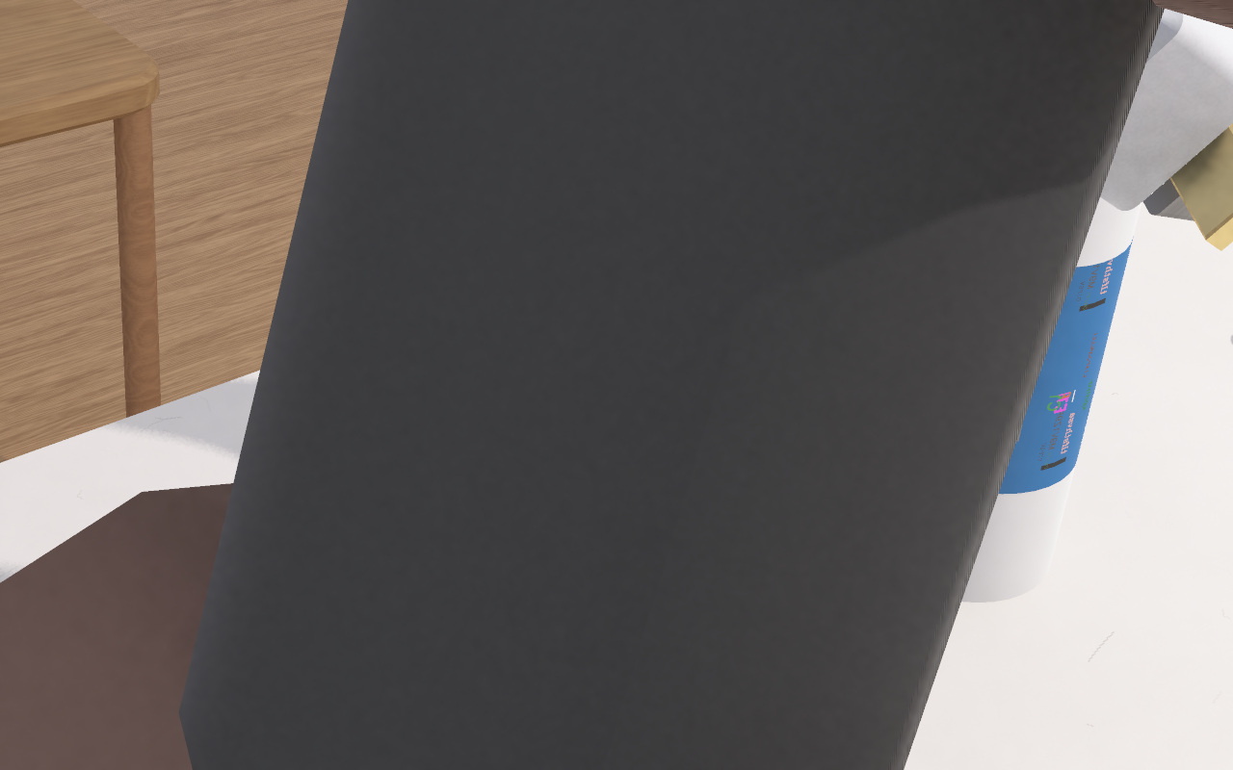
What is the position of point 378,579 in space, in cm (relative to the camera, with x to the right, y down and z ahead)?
(-2.1, 1.7, 18.6)

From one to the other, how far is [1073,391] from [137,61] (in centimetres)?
111.5

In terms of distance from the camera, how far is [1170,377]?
749 millimetres

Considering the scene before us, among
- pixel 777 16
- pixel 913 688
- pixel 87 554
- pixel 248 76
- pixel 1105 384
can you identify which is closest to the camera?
pixel 777 16

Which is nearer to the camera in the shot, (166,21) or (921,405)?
(921,405)

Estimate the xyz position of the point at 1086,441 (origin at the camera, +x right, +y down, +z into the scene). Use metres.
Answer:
(0.158, 0.019, 0.709)

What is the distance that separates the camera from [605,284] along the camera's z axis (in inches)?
6.84

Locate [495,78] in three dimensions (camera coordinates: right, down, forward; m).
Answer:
(-0.010, -0.025, 0.175)

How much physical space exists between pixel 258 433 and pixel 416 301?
1.10 inches

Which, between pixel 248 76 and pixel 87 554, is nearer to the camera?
pixel 87 554

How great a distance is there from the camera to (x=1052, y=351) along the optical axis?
22.95 inches

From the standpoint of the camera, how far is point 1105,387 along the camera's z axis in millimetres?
740

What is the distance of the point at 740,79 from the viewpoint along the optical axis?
0.17m

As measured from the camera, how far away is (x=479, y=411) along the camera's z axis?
0.18 m

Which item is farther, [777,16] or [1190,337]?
[1190,337]

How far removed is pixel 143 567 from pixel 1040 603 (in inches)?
17.48

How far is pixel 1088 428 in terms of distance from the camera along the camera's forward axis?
2.350 ft

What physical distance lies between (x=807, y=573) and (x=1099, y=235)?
1.322 feet

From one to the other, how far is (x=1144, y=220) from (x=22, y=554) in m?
0.47

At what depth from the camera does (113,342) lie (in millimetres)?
2093

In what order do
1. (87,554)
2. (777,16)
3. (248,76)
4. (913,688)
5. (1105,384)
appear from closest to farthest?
(777,16) < (913,688) < (87,554) < (1105,384) < (248,76)

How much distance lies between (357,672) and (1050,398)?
43.0 cm

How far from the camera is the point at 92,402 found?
2001 mm
